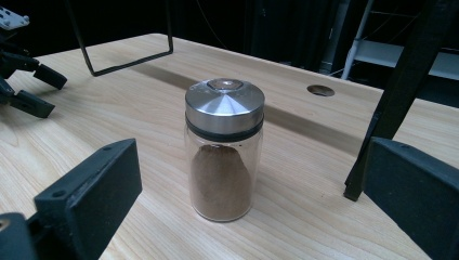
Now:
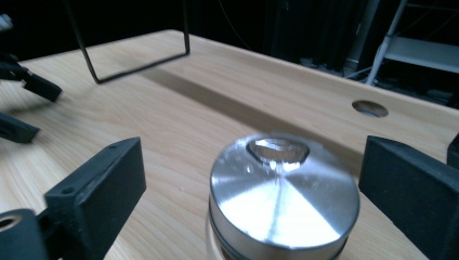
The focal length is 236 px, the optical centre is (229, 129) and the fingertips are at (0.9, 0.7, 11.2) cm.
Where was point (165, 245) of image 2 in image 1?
[157, 176]
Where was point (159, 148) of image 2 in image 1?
[150, 120]
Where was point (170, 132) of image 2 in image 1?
[158, 109]
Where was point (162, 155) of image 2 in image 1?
[153, 124]
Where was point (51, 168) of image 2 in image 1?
[64, 134]
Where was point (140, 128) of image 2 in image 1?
[133, 106]
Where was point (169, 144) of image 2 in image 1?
[158, 117]
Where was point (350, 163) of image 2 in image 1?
[298, 126]
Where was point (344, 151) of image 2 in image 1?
[295, 118]
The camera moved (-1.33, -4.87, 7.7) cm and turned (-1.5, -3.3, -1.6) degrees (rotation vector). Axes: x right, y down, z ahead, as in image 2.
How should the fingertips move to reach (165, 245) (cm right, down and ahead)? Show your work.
In image 1: (157, 176)
Lens distortion: small
With the camera's turn undone = (157, 176) rotated by (1.5, 3.3, 1.6) degrees = (171, 167)
Shift in y = 167 - 245 = -78 px
Pixels from centre = 167 - 129 = 38 px
Depth = (focal length * move down - pixels from centre * move ahead) / shift = (236 * (-4.87) - 38 * 7.7) / (-78) = (-1149.32 - 292.6) / (-78) = -1441.92 / (-78) = 18.5 cm
Right of the camera = (x - centre x) * depth / focal length = (165 - 229) * 18.5 / 236 = -5.0 cm
Down from the camera = (y - centre y) * depth / focal length = (245 - 129) * 18.5 / 236 = 9.1 cm
From the fingertips = (right, down, depth) - fingertips = (-5.0, 9.1, 18.5) - (0.9, 0.7, 11.2) = (-5.9, 8.4, 7.3) cm
Is that point where the fingertips would close? no
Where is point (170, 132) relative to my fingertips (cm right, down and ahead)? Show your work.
In image 1: (158, 109)
Lens distortion: small
With the camera's turn undone = (158, 109) rotated by (1.5, 3.3, 1.6) degrees = (173, 101)
Shift in y = 101 - 132 = -31 px
Pixels from centre = 101 - 129 = -28 px
Depth = (focal length * move down - pixels from centre * move ahead) / shift = (236 * (-4.87) - (-28) * 7.7) / (-31) = (-1149.32 - (-215.6)) / (-31) = -933.72 / (-31) = 30.1 cm
Right of the camera = (x - centre x) * depth / focal length = (170 - 229) * 30.1 / 236 = -7.5 cm
Down from the camera = (y - centre y) * depth / focal length = (132 - 129) * 30.1 / 236 = 0.4 cm
From the fingertips = (right, down, depth) - fingertips = (-7.5, 0.4, 30.1) - (0.9, 0.7, 11.2) = (-8.4, -0.3, 18.9) cm
Is that point where the fingertips would close? no
